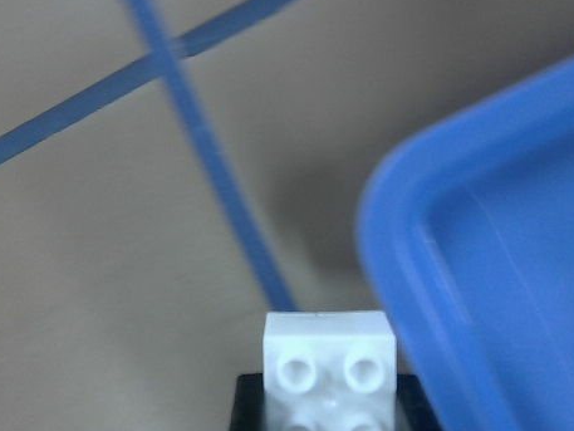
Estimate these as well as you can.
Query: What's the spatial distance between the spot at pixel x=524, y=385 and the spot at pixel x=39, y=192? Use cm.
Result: Roughly 20 centimetres
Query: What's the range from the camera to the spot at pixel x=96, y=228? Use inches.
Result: Roughly 9 inches
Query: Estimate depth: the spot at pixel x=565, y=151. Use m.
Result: Roughly 0.21 metres
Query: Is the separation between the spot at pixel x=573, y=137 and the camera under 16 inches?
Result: Yes
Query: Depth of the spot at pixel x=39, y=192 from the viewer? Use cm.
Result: Roughly 24 centimetres
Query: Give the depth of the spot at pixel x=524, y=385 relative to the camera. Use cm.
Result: Roughly 22 centimetres
